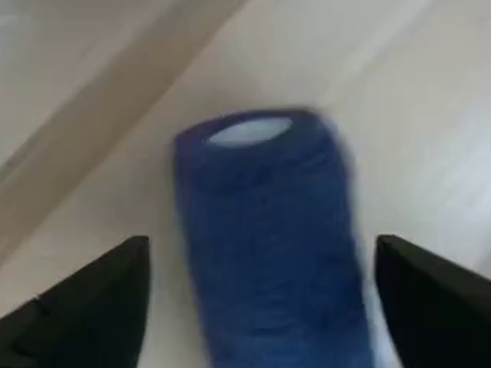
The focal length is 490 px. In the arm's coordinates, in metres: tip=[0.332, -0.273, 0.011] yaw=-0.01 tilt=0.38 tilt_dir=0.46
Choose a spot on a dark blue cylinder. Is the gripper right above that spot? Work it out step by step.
Dark blue cylinder: at (266, 263)
Going straight down, the gripper lands at: (270, 254)
Error right in the picture ≈ -0.002 m
Error up in the picture ≈ -0.001 m
Picture right, in the arm's axes = (cos(yaw), sin(yaw)) = (cos(-0.01), sin(-0.01)) = (1.000, -0.010)
Picture up, in the arm's axes = (-sin(yaw), cos(yaw)) = (0.010, 1.000)
Move = error right · picture right + error up · picture up = -0.002 · (1.000, -0.010) + (-0.001) · (0.010, 1.000) = (-0.002, -0.001) m
Target = tip + move = (0.332, -0.273) + (-0.002, -0.001) = (0.330, -0.274) m
Length of the move = √((-0.002)² + (-0.001)²) = 0.002 m
Lined up (within 0.02 m)? 0.002 < 0.02, so yes
